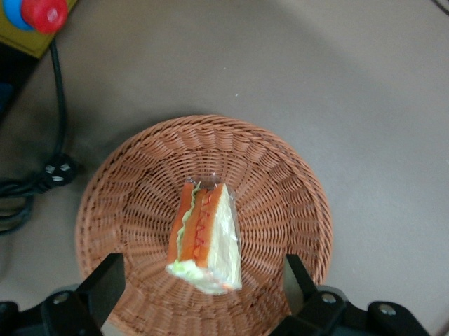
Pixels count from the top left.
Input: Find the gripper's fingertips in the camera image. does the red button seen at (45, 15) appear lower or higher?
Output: The red button seen at (45, 15) is higher in the camera image.
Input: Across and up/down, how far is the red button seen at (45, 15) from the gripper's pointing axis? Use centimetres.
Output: The sideways and vertical offset from the gripper's axis to the red button seen at (45, 15) is 15.5 centimetres to the left and 18.0 centimetres up.
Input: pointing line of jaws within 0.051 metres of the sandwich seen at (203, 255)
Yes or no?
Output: yes
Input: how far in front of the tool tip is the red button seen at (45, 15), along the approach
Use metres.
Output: The remaining forward travel before the fingers are even with the red button seen at (45, 15) is 0.121 metres.
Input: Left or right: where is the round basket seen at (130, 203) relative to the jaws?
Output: To center on the round basket seen at (130, 203), the arm must translate left.
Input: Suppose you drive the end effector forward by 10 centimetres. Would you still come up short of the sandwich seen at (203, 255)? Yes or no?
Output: no
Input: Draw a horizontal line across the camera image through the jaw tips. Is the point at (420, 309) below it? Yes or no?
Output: Yes.
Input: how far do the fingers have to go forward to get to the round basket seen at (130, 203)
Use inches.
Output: In the gripper's forward direction, the gap from the tips to the round basket seen at (130, 203) measures 7.0 inches.
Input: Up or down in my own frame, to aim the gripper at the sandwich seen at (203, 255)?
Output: In the tool frame, the vertical direction toward the sandwich seen at (203, 255) is down.
